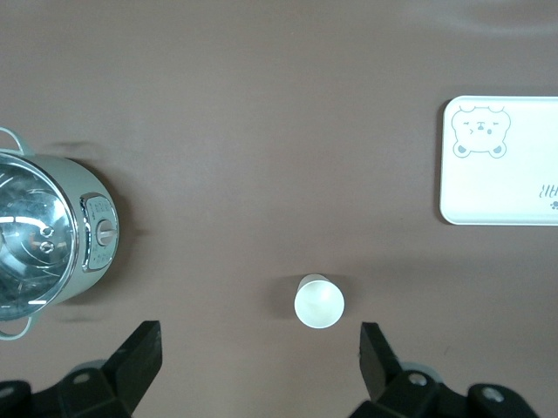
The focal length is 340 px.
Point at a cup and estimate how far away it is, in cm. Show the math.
Pixel: (318, 300)
Endpoints: (311, 326), (327, 278)
Span in the image = √((327 − 311)² + (326 − 278)²) = 51 px
Actual span ≈ 7.7 cm
Depth = focal length × actual span ÷ span in the image = 340 × 7.7 ÷ 51 = 51.3 cm
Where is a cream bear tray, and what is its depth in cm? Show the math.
Pixel: (500, 139)
Endpoints: (498, 223), (500, 96)
Span in the image = √((500 − 498)² + (223 − 96)²) = 127 px
Actual span ≈ 22.0 cm
Depth = focal length × actual span ÷ span in the image = 340 × 22.0 ÷ 127 = 58.9 cm
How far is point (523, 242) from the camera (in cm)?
59.6
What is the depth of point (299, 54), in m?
0.58
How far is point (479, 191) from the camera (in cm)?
58.9
